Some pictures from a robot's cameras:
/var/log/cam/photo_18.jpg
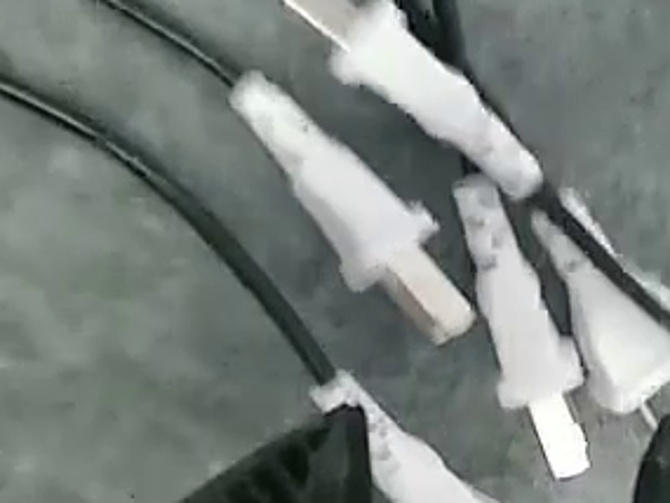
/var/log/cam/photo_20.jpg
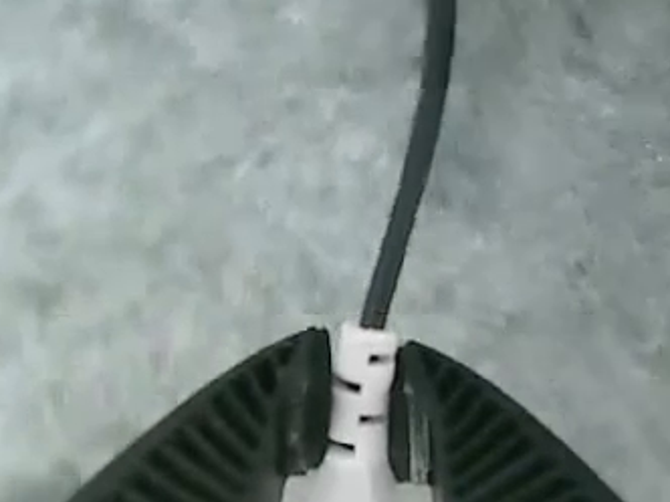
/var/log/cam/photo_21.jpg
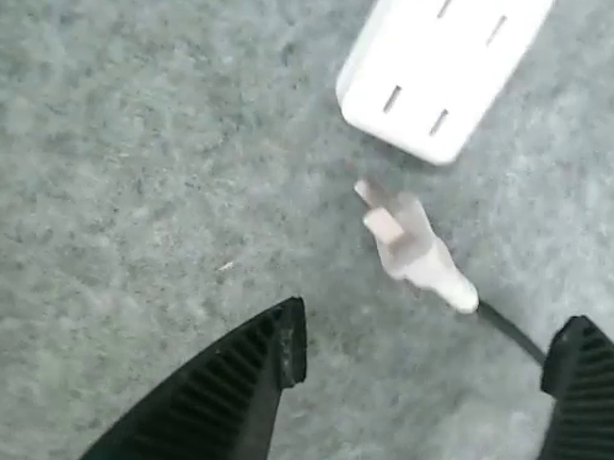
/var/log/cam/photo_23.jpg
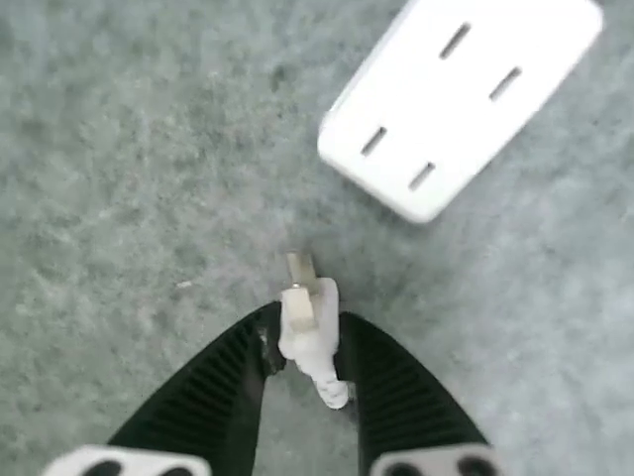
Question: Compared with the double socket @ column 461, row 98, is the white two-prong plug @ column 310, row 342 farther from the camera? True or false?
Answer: true

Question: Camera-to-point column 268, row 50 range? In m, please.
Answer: 0.096 m

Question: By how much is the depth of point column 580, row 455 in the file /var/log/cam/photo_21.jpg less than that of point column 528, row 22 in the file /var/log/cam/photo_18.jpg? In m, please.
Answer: 0.114 m

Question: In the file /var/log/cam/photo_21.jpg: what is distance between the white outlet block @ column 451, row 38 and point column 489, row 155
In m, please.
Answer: 0.044 m

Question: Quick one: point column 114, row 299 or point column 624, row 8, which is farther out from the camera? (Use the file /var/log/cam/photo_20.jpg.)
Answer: point column 114, row 299

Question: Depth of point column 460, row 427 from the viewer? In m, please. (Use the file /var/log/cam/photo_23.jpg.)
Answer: 0.085 m

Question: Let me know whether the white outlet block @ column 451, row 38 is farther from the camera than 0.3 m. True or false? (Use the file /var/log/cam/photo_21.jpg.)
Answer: false

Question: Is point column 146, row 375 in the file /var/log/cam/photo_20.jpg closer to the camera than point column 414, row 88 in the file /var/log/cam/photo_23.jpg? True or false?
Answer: false

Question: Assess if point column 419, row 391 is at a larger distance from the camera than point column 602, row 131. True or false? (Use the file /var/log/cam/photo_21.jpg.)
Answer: true

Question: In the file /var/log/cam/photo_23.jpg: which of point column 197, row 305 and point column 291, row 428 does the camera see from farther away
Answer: point column 291, row 428

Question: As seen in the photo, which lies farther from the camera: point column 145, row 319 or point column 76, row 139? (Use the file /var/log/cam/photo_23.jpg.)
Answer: point column 145, row 319

